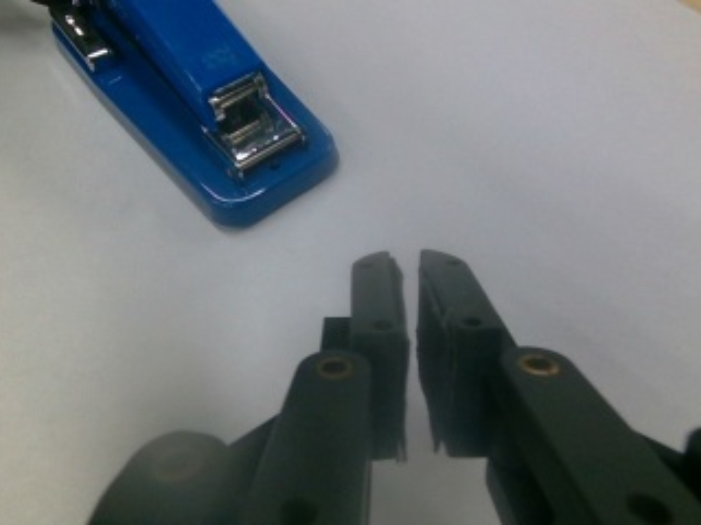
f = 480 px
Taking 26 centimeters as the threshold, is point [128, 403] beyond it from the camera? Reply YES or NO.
NO

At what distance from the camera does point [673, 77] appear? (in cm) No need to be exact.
19 centimeters

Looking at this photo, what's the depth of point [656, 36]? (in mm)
200 millimeters

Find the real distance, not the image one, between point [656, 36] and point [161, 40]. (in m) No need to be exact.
0.20 meters

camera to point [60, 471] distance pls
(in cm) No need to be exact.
12 centimeters

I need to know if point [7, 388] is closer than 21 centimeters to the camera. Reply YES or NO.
YES

